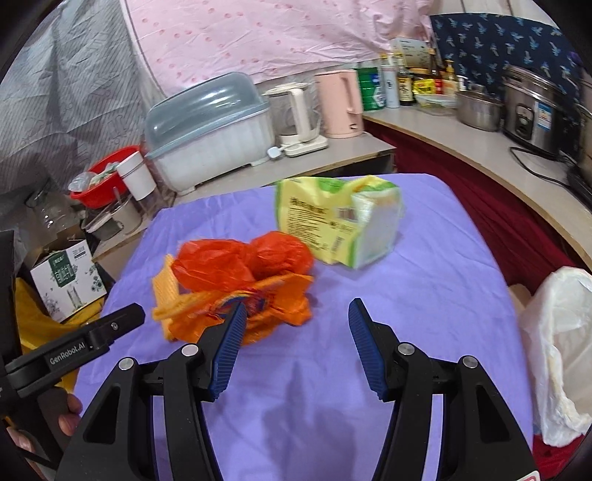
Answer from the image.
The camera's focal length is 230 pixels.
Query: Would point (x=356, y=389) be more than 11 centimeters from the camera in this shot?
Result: yes
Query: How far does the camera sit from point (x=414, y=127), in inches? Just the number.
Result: 22.0
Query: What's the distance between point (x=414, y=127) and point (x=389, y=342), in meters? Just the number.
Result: 0.702
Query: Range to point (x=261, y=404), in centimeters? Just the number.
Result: 18.9
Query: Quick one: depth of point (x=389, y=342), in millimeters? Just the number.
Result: 80
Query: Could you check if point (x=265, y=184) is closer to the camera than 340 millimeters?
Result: no
